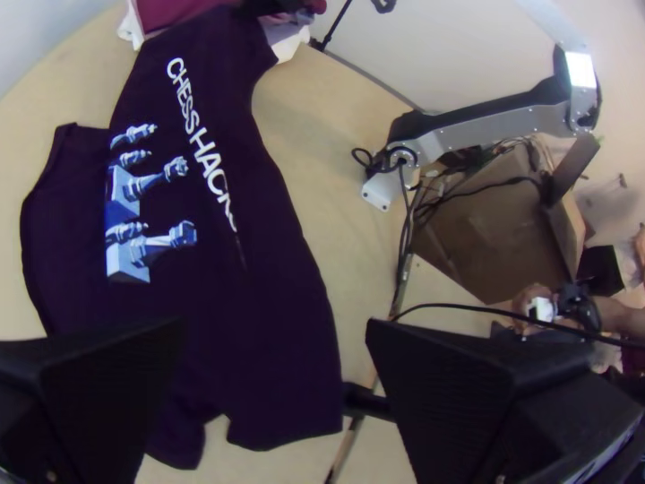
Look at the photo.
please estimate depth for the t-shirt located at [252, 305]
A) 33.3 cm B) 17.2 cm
A) 33.3 cm

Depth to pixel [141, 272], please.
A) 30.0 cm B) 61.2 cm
A) 30.0 cm

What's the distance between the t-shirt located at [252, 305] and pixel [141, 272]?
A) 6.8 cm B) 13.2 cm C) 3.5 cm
B) 13.2 cm

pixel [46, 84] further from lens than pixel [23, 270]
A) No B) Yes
B) Yes

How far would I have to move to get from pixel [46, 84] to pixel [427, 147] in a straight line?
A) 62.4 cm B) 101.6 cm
A) 62.4 cm

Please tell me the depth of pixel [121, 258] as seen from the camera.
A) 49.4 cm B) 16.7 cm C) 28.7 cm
C) 28.7 cm

